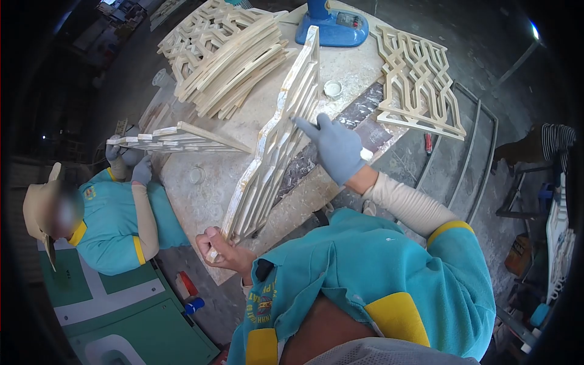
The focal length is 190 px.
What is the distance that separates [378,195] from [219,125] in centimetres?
61.0

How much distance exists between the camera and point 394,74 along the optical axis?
1.543 ft

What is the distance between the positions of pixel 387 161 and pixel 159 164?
146.4 centimetres

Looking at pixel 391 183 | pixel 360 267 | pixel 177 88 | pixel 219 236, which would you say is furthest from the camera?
pixel 177 88

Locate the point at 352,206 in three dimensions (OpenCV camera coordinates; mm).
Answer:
(415, 149, 1337)

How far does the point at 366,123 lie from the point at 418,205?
0.33 meters

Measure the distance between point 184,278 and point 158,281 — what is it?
0.31 metres

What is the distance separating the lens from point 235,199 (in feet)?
0.91

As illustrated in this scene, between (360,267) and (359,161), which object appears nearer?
(360,267)

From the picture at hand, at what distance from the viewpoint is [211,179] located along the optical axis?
0.65 m

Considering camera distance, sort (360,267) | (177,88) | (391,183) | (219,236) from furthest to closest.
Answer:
(177,88) > (391,183) > (219,236) > (360,267)

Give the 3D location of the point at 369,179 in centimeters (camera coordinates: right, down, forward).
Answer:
(12.6, -1.0, 30.3)

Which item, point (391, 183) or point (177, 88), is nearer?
point (391, 183)

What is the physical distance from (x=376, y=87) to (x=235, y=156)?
1.782 feet

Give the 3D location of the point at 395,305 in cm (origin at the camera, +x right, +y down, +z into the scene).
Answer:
(9.0, 10.8, 12.5)

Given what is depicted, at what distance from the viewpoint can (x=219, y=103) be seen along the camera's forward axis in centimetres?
53.8

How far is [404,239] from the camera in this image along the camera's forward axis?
21.5cm

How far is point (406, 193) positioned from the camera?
11.54 inches

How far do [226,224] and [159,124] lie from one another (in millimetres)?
829

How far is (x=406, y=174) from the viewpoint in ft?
4.07

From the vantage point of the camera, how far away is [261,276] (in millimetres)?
271

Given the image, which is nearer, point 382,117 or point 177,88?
point 177,88

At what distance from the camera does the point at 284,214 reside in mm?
570
